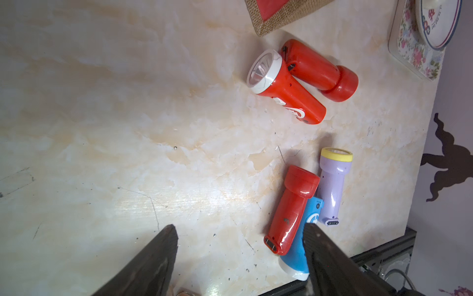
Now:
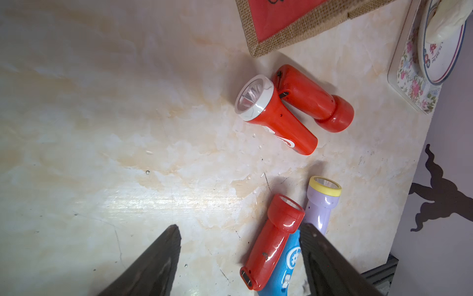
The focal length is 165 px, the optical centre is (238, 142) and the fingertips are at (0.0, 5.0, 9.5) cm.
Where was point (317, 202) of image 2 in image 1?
[331, 170]
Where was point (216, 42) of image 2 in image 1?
[225, 25]
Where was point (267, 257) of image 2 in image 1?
[288, 223]
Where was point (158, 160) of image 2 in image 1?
[183, 136]
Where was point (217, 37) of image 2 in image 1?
[226, 20]
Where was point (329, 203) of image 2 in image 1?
[342, 171]
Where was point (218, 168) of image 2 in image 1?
[236, 142]
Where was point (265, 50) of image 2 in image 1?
[269, 28]
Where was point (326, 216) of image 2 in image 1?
[341, 184]
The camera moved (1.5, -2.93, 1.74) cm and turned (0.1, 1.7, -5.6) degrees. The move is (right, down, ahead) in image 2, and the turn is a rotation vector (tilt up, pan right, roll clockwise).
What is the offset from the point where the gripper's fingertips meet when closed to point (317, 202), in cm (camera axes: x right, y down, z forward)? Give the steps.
Same point in image 1: (331, 170)
Lens distortion: small, but non-square pixels can throw off triangulation
Depth by eye ≈ 25.0 cm
Right of the camera ≈ 12.0 cm
Down from the camera ≈ 8.5 cm
From the fingertips = (right, down, depth) − fingertips = (12.0, 8.5, 25.0) − (0.0, 5.0, 9.5) = (12.0, 3.5, 15.5) cm
Would closing now pinch that exact spot? no
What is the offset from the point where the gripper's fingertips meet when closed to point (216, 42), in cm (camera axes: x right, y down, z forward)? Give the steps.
Same point in image 1: (225, 25)
Lens distortion: small, but non-square pixels can throw off triangulation
Depth by eye ≈ 17.4 cm
Right of the camera ≈ -2.4 cm
Down from the camera ≈ -9.8 cm
From the fingertips = (right, down, depth) − fingertips = (-2.4, -9.8, 17.4) − (0.0, 5.0, 9.5) = (-2.4, -14.8, 7.9) cm
Would closing now pinch that exact spot? no
